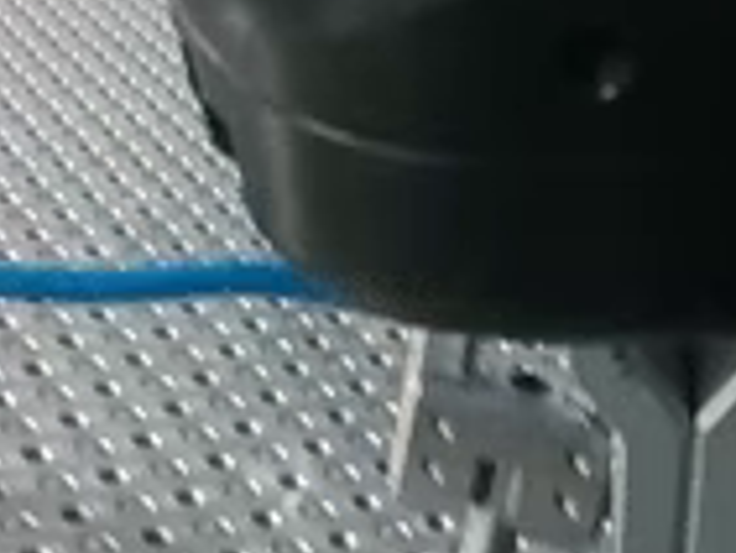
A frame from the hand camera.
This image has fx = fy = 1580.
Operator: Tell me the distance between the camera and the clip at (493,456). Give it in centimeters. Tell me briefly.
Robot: Depth: 21.2cm.
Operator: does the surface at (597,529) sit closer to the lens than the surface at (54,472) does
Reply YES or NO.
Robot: YES
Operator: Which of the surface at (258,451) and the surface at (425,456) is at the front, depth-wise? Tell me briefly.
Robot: I'd say the surface at (425,456).
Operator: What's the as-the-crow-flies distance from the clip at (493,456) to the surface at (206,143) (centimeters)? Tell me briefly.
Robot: It's about 43.1cm.
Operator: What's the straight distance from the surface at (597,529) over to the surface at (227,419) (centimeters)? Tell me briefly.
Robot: About 23.5cm, straight-line.
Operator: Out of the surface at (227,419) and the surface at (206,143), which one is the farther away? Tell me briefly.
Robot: The surface at (206,143) lies farther out.
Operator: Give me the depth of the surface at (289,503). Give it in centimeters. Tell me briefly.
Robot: About 40.5cm.
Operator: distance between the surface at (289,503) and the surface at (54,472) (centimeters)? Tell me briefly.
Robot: approx 5.8cm
